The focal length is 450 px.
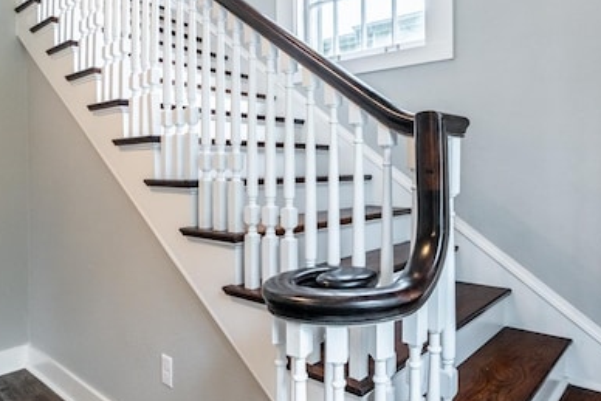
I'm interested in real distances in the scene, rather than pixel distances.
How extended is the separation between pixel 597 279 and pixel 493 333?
487 millimetres

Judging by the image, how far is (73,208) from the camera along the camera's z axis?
2550 mm

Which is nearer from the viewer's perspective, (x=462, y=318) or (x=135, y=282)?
(x=462, y=318)

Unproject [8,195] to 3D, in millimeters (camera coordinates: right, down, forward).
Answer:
(-1649, -43, 2924)

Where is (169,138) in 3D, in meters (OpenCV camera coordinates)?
(-0.48, -0.24, 1.82)

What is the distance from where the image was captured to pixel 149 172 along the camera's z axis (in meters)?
1.91

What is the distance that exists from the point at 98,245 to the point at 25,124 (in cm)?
111

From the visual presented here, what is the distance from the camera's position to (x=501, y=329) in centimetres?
193

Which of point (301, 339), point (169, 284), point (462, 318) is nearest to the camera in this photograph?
point (301, 339)

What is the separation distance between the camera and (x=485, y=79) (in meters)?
1.97

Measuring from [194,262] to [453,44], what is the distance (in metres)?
1.51

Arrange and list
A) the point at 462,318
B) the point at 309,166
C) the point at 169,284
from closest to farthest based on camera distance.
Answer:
the point at 309,166, the point at 462,318, the point at 169,284

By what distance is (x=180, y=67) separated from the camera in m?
1.76

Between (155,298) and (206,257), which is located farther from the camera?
(155,298)

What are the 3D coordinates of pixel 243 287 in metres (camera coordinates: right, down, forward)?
(-0.17, 0.28, 1.54)

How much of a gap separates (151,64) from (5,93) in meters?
1.46

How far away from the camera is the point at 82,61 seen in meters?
2.34

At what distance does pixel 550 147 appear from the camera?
5.91ft

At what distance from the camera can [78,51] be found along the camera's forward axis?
2.36 metres

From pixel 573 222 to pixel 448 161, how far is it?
1115mm

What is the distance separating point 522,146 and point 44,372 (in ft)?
9.31

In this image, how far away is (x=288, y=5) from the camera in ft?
9.12
